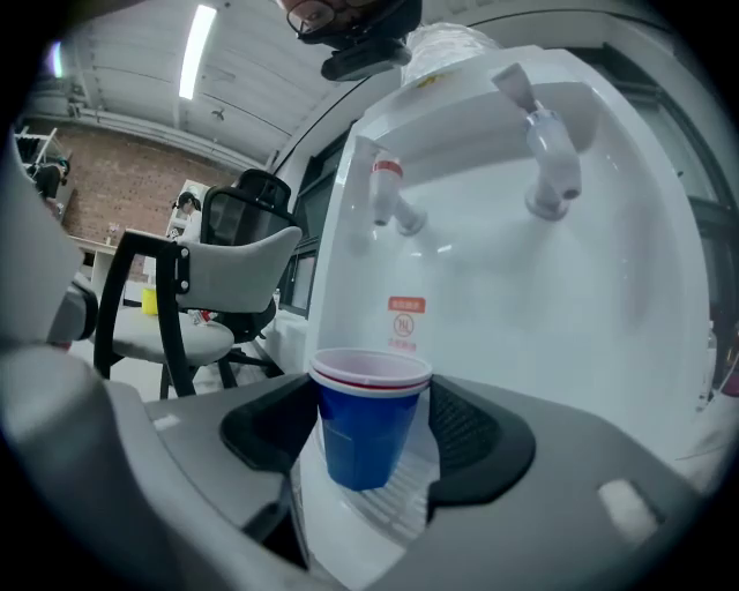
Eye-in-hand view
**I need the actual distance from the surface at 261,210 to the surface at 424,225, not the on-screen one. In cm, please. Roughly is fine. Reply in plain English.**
The distance from the surface at 261,210 to the surface at 424,225 is 87 cm.

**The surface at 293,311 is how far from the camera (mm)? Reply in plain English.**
The camera sees the surface at 293,311 at a depth of 1621 mm.

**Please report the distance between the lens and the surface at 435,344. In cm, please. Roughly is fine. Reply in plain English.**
The surface at 435,344 appears at a camera distance of 12 cm.

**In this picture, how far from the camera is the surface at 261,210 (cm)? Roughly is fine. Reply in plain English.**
Looking through the camera, the surface at 261,210 is about 70 cm away.

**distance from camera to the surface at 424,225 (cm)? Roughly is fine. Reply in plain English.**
The surface at 424,225 has a depth from the camera of 15 cm.

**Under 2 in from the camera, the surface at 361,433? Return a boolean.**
false

